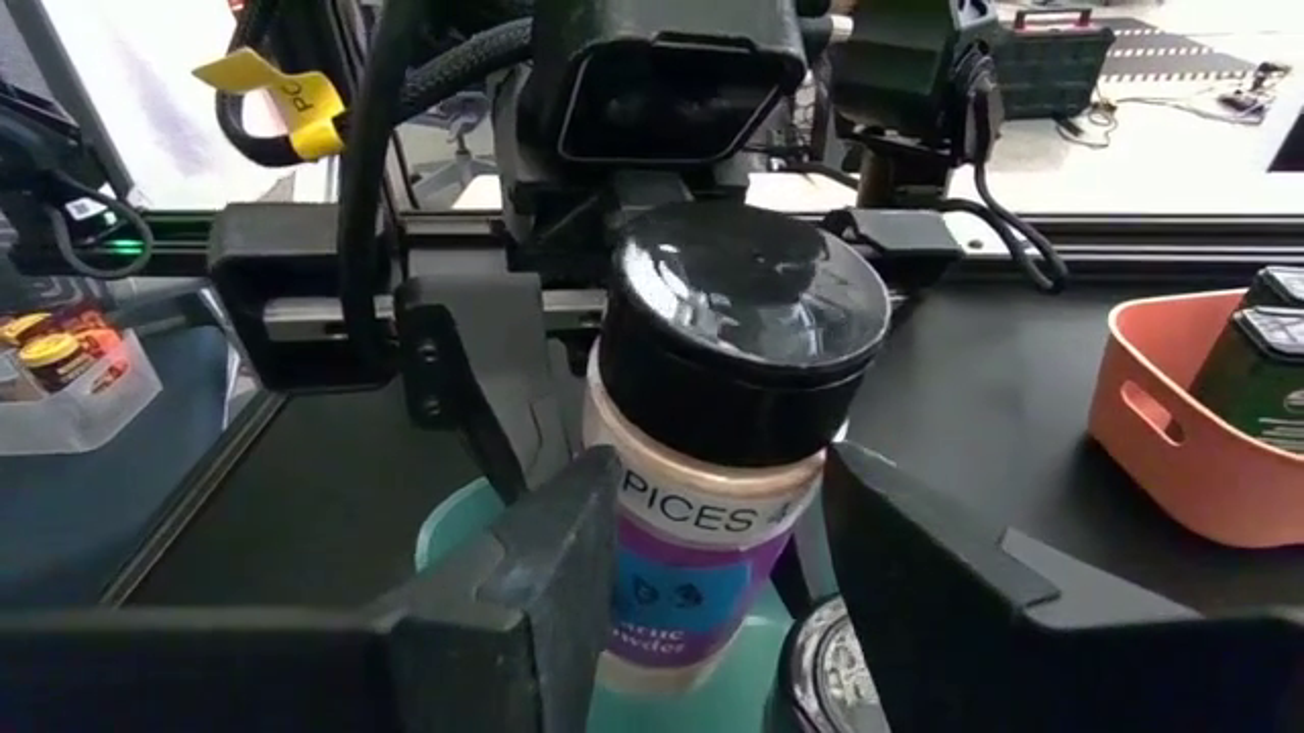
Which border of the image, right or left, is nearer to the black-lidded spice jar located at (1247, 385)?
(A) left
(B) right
(B)
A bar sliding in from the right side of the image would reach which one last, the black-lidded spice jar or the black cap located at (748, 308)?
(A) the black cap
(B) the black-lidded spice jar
(A)
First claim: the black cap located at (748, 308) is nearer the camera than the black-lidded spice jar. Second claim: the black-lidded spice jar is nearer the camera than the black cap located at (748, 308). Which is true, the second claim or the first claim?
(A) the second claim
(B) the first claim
(B)
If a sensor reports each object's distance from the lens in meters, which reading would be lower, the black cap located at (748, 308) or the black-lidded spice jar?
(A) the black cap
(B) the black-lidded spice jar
(A)
